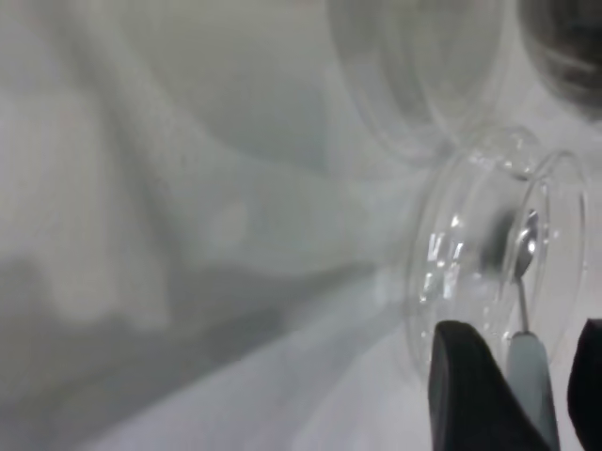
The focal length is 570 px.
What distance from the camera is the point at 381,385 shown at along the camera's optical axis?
6.41 inches

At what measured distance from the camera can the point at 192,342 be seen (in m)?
0.106

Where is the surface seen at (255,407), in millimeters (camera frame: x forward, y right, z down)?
(123, -11, 37)

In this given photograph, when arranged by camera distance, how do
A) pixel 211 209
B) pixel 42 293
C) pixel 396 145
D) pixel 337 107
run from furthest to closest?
pixel 396 145 > pixel 337 107 > pixel 211 209 > pixel 42 293

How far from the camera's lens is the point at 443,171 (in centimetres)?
17.2

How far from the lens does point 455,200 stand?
180 mm

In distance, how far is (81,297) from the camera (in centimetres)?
8.7

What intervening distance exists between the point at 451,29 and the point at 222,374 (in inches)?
4.42

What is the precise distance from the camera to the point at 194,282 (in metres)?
0.104

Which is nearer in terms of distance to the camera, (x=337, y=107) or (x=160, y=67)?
(x=160, y=67)

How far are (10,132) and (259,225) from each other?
50mm

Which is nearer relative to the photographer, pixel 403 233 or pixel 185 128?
pixel 185 128

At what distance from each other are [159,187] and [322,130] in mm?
44

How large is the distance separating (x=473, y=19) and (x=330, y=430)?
4.84 inches

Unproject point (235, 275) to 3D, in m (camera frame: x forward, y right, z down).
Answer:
(0.112, -0.014, 0.008)

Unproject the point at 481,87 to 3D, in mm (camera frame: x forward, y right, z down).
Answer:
(182, 54, -45)

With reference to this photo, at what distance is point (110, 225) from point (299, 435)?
74 millimetres

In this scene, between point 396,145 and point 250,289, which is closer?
point 250,289

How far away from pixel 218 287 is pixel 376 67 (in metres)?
0.066

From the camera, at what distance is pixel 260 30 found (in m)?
0.106

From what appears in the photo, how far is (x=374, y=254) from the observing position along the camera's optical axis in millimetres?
150

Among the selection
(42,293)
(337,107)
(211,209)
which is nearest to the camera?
(42,293)

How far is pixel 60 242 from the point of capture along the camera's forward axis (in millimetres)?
83
